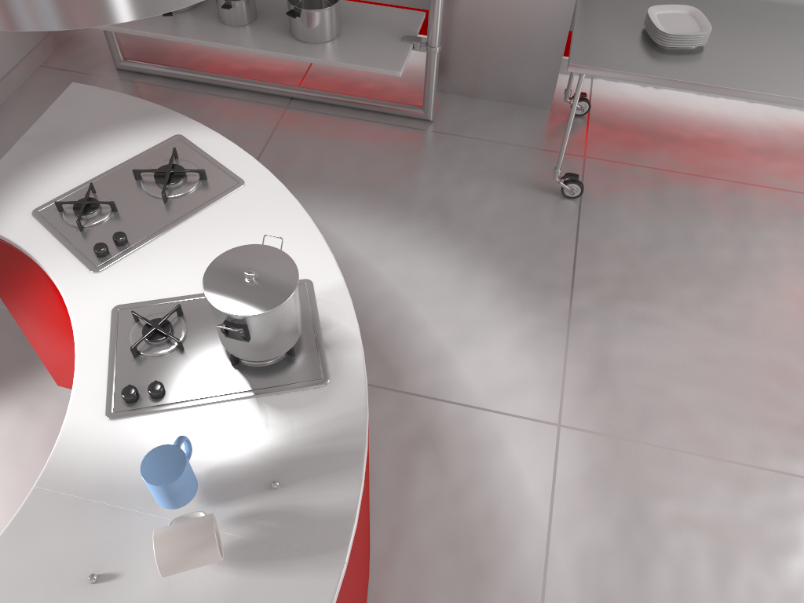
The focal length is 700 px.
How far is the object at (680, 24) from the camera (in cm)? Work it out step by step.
Edges: (658, 29), (700, 29)
True span ≈ 16.8 cm
Span in pixels = 700 − 658 = 42 px
Depth = focal length × true span / span in pixels = 700 × 16.8 / 42 = 280.0 cm
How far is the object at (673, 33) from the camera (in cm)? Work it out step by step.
Edges: (644, 28), (711, 28)
True span ≈ 26.5 cm
Span in pixels = 711 − 644 = 67 px
Depth = focal length × true span / span in pixels = 700 × 26.5 / 67 = 276.9 cm
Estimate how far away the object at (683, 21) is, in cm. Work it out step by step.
Edges: (651, 19), (708, 19)
True span ≈ 22.4 cm
Span in pixels = 708 − 651 = 57 px
Depth = focal length × true span / span in pixels = 700 × 22.4 / 57 = 275.1 cm
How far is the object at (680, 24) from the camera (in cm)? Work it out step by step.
Edges: (656, 24), (709, 24)
True span ≈ 20.9 cm
Span in pixels = 709 − 656 = 53 px
Depth = focal length × true span / span in pixels = 700 × 20.9 / 53 = 276.0 cm
